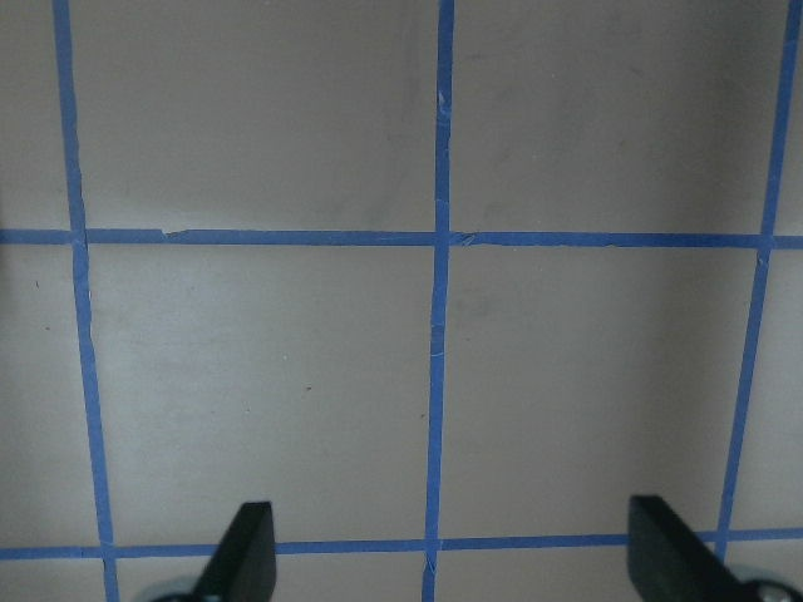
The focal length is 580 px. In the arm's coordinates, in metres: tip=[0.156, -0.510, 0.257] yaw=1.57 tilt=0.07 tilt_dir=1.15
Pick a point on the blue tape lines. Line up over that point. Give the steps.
Blue tape lines: pixel (438, 315)
Going straight down, the gripper lands at: (397, 329)
Error right in the picture ≈ 0.030 m
Error up in the picture ≈ 0.010 m
Picture right, in the arm's axes = (cos(yaw), sin(yaw)) = (cos(1.57), sin(1.57)) = (0.001, 1.000)
Picture up, in the arm's axes = (-sin(yaw), cos(yaw)) = (-1.000, 0.001)
Move = error right * picture right + error up * picture up = 0.030 * (0.001, 1.000) + 0.010 * (-1.000, 0.001) = (-0.010, 0.030) m
Target = tip + move = (0.156, -0.510) + (-0.010, 0.030) = (0.146, -0.480) m
Distance to move = sqrt((-0.010)^2 + 0.030^2) = 0.032 m
Already lined up (within 0.02 m)? 0.032 >= 0.02, so no
